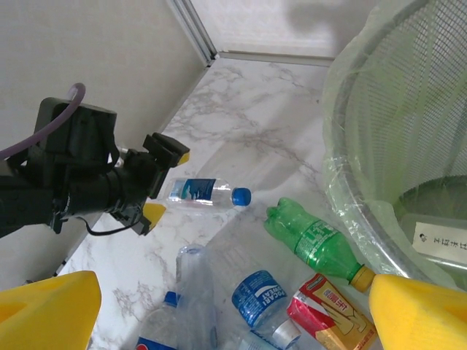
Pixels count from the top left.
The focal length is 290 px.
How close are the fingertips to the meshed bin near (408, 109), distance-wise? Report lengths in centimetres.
approx 25.2 cm

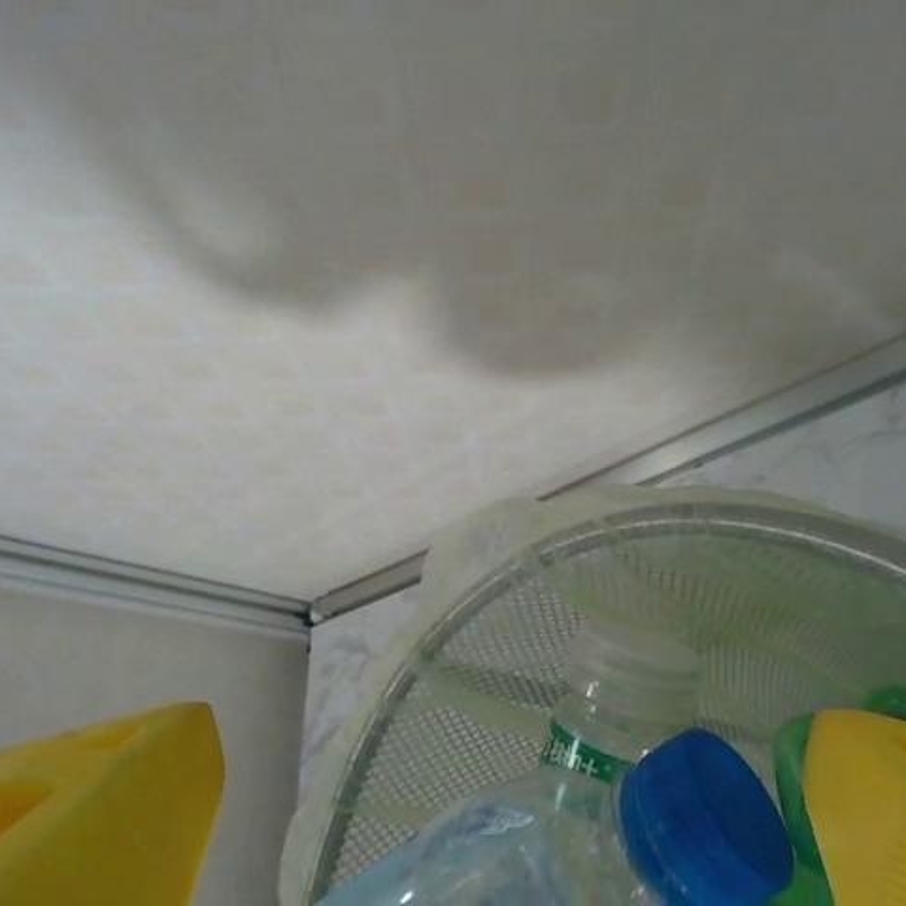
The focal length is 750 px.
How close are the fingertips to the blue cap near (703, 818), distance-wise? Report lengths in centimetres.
approx 6.1 cm

